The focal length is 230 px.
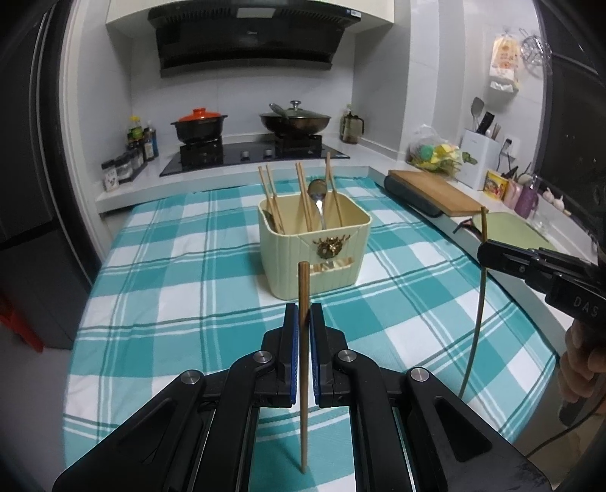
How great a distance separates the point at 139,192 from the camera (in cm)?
61.6

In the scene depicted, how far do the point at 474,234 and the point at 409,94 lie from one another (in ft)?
2.391

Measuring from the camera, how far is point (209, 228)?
533mm

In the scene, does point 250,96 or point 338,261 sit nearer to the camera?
point 338,261

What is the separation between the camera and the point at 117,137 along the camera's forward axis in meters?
0.702

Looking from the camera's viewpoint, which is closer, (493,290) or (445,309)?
(445,309)

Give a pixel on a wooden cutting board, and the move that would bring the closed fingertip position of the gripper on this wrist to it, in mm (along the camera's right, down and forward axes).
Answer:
(436,189), offset (422, -226, 498)

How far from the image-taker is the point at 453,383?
24.1 centimetres

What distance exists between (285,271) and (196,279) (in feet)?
0.590

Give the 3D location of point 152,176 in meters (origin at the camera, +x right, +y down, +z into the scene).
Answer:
(-0.556, -0.279, 0.717)

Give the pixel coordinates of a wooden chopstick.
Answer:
[303,288]

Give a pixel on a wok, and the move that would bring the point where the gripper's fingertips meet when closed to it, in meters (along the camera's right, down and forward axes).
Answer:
(295, 121), offset (-0.021, -0.546, 0.697)

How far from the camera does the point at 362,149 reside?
3.608ft

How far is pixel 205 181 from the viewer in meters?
0.684

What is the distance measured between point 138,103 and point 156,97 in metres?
0.109

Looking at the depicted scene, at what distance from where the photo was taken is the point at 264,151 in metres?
0.836

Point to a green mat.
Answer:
(515, 231)

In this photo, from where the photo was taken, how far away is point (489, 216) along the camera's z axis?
1.722 ft

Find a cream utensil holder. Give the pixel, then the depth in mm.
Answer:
(314, 254), 329 mm

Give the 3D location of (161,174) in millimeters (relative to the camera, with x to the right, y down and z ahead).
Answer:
(-501, -274, 700)

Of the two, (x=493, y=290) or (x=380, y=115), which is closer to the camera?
(x=493, y=290)

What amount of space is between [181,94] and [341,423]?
4.539ft

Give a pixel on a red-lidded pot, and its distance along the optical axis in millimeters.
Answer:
[199, 127], 769 millimeters
